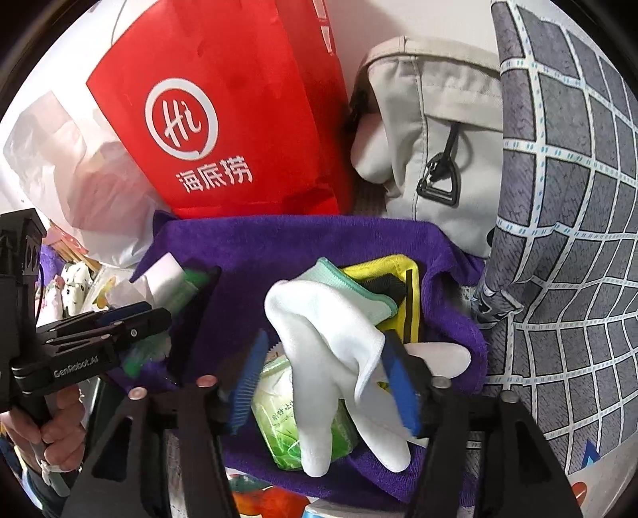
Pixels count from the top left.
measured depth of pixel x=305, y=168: 0.183 metres
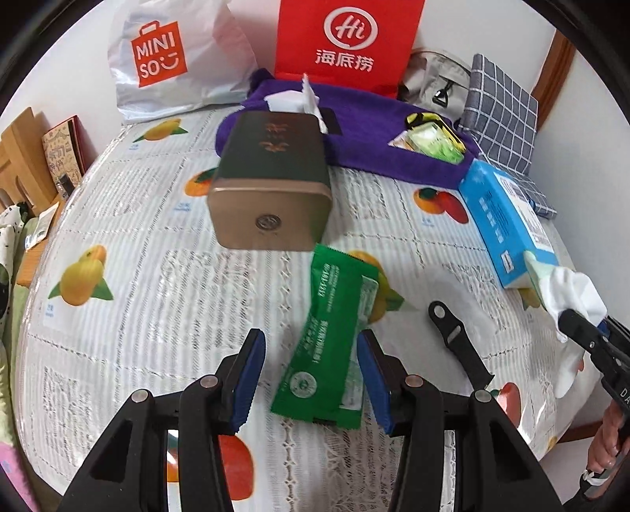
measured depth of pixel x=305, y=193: 0.140 metres
